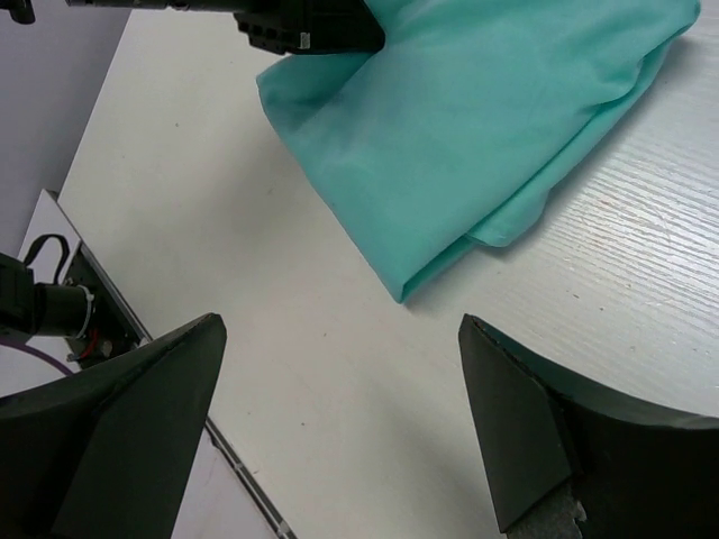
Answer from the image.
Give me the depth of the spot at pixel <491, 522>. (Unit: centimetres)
Approximately 24.1 cm
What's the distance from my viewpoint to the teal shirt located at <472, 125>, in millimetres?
Approximately 267 mm
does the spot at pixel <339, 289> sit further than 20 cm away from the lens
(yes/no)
Yes
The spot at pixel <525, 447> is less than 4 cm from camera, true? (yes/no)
No
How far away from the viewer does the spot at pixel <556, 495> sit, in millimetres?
Approximately 79 mm
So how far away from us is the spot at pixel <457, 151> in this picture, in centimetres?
Approximately 26.6 cm
